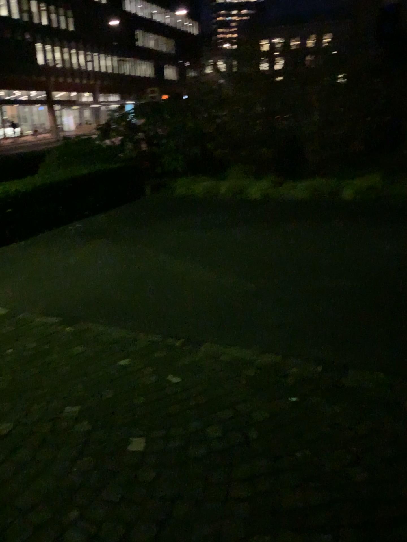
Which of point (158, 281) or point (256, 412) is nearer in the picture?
point (256, 412)

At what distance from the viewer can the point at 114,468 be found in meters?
2.02

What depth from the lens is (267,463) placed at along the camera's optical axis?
1996mm

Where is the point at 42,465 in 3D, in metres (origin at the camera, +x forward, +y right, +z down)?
(2.06, -0.73, 0.92)

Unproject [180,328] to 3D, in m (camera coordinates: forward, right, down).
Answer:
(3.37, -0.17, 0.47)

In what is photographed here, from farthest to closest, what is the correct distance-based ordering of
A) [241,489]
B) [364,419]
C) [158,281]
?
[158,281]
[364,419]
[241,489]

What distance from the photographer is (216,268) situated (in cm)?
468

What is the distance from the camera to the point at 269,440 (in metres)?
2.14

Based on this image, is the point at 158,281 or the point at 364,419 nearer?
the point at 364,419

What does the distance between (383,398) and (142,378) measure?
4.49ft

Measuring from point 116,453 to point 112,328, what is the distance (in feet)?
4.62

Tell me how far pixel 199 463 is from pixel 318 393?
0.82 m

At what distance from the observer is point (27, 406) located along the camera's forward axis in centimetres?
250

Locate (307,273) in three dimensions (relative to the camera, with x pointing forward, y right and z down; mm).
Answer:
(4387, 1018, 79)

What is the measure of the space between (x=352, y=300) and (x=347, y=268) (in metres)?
0.82

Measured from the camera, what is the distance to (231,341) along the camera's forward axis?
3143 mm

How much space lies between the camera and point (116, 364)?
2.90 meters

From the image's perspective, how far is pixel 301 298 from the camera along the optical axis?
3789 millimetres

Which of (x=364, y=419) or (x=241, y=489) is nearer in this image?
(x=241, y=489)

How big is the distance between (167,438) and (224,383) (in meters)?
0.56

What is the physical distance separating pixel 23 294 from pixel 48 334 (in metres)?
1.05

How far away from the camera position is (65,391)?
262 centimetres

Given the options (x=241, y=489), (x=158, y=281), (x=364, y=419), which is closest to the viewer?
(x=241, y=489)
